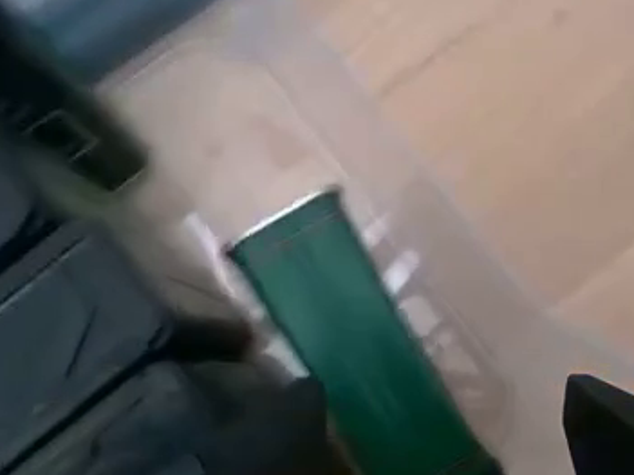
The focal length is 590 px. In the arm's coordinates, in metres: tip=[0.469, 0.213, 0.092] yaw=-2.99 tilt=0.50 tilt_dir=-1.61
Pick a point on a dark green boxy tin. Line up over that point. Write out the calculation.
Dark green boxy tin: at (434, 474)
Going straight down, the gripper lands at: (416, 406)
Offset right in the picture ~ 0.005 m
Offset up in the picture ~ -0.016 m
Picture right, in the arm's axes = (cos(yaw), sin(yaw)) = (cos(-2.99), sin(-2.99)) = (-0.989, -0.151)
Picture up, in the arm's axes = (-sin(yaw), cos(yaw)) = (0.151, -0.989)
Move = offset right * picture right + offset up * picture up = 0.005 * (-0.989, -0.151) + (-0.016) * (0.151, -0.989) = (-0.007, 0.015) m
New position = tip + move = (0.469, 0.213) + (-0.007, 0.015) = (0.462, 0.228) m
Length of the move = sqrt((-0.007)**2 + 0.015**2) = 0.017 m
Lined up already (within 0.02 m)? 0.017 < 0.02, so yes
